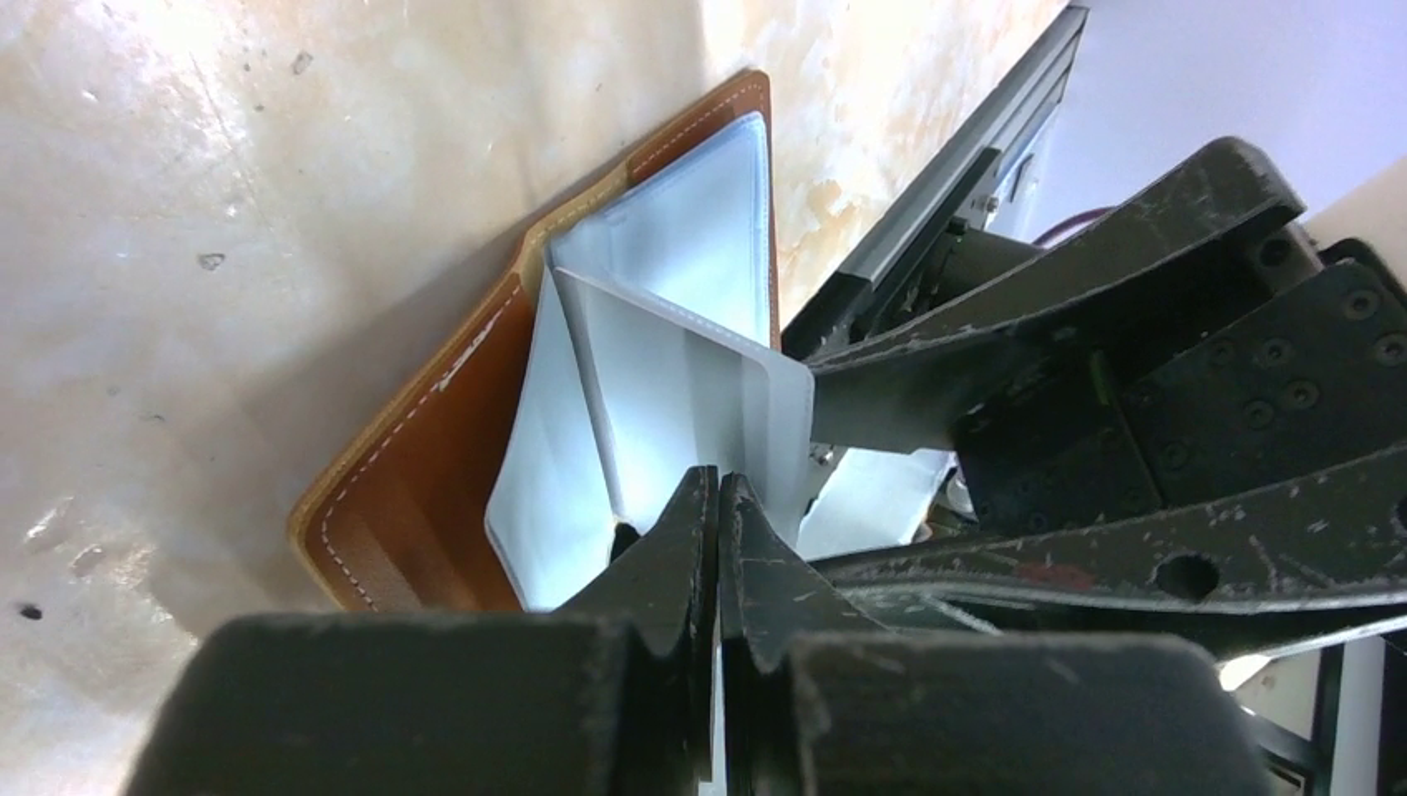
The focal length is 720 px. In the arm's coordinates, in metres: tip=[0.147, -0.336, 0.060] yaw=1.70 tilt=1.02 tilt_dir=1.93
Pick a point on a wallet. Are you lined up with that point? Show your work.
Wallet: at (389, 538)
Where the gripper would land if lowered straight down: (566, 422)
Gap right in the image ≈ -0.046 m
Gap up in the image ≈ 0.002 m
Image right, in the arm's axes = (cos(yaw), sin(yaw)) = (cos(1.70), sin(1.70)) = (-0.129, 0.992)
Image up, in the arm's axes = (-sin(yaw), cos(yaw)) = (-0.992, -0.129)
Move = gap right × image right + gap up × image up = -0.046 × (-0.129, 0.992) + 0.002 × (-0.992, -0.129) = (0.004, -0.046) m
Goal = tip + move = (0.147, -0.336) + (0.004, -0.046) = (0.151, -0.382) m
Length of the move = √(0.004² + (-0.046)²) = 0.046 m
Lined up (within 0.02 m)? 0.046 ≥ 0.02, so no
